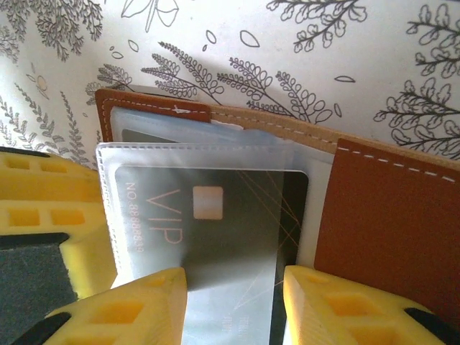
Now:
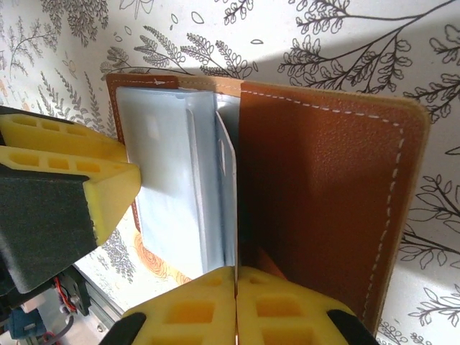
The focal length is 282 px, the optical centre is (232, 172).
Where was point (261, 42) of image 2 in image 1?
[353, 80]
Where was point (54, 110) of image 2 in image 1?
[13, 133]
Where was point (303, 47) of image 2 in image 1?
[421, 92]
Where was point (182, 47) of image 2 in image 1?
[220, 75]
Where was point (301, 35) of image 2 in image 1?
[421, 77]
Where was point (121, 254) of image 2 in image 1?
hidden
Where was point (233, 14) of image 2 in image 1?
[310, 39]
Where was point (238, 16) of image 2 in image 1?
[318, 43]
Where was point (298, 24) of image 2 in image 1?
[418, 63]
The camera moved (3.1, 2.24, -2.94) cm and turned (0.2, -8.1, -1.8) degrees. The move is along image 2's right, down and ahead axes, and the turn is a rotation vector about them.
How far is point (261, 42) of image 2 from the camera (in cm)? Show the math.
In image 1: (353, 80)
Lens distortion: small
Corrected for the turn = (353, 80) rotated by (-0.2, 8.1, 1.8) degrees = (407, 79)
Disparity in x = 407 − 261 = 146 px
Pixels from centre = 407 − 232 = 175 px
Depth = (focal length × move right − pixels from centre × move ahead) ÷ disparity = (282 × 3.1 − 175 × (-2.94)) ÷ 146 = (874.2 − (-514.5)) ÷ 146 = 1388.7 ÷ 146 = 9.5 cm
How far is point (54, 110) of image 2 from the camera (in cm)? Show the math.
In image 1: (13, 133)
Lens distortion: small
Corrected for the turn = (13, 133) rotated by (-0.2, 8.1, 1.8) degrees = (72, 132)
Disparity in y = 132 − 110 = 22 px
Pixels from centre = 132 − 172 = -40 px
Depth = (focal length × move down − pixels from centre × move ahead) ÷ disparity = (282 × 2.24 − (-40) × (-2.94)) ÷ 22 = (631.68 − 117.6) ÷ 22 = 514.08 ÷ 22 = 23.4 cm
